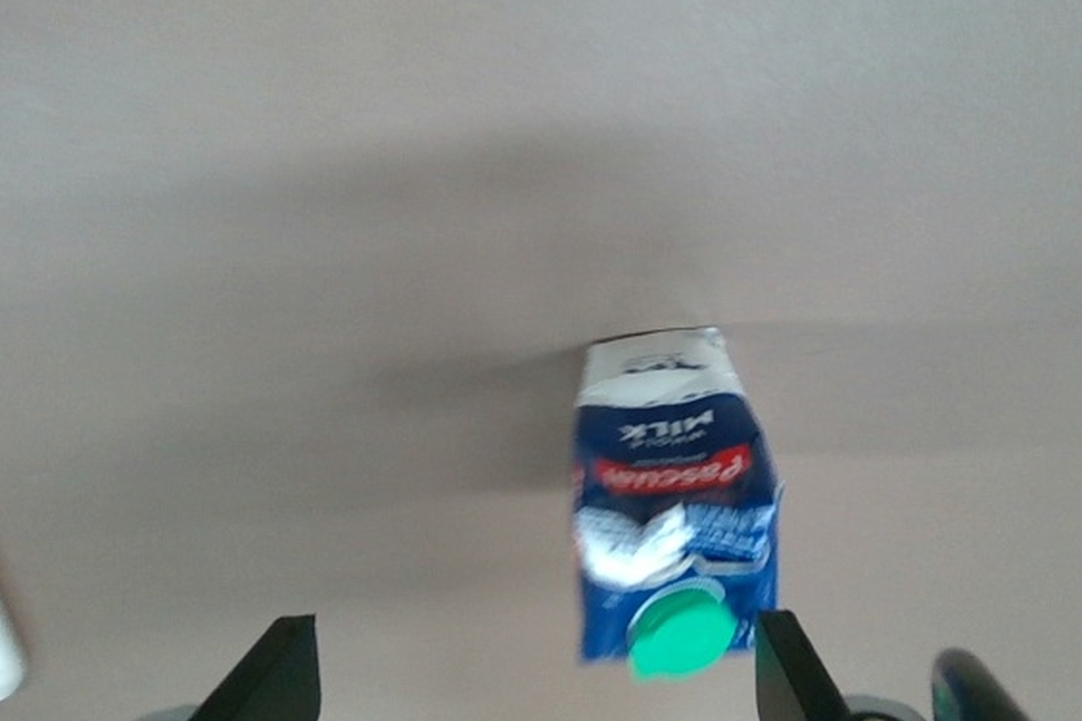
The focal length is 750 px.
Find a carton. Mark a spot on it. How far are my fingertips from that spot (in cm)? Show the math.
Where the fingertips would meet: pixel (537, 624), depth ≈ 16.4 cm
Carton: pixel (668, 505), depth ≈ 23.9 cm
Ahead = object depth − fingertip depth = 23.9 − 16.4 = 7.5 cm
Right of the fingertips ≈ 3.7 cm
Down from the fingertips ≈ -1.1 cm
Distance = √(ahead² + right² + down²) = √(7.5² + 3.7² + (-1.1)²) = 8.4 cm
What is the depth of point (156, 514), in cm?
46.2
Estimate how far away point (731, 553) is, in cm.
23.2
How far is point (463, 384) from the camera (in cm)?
42.8
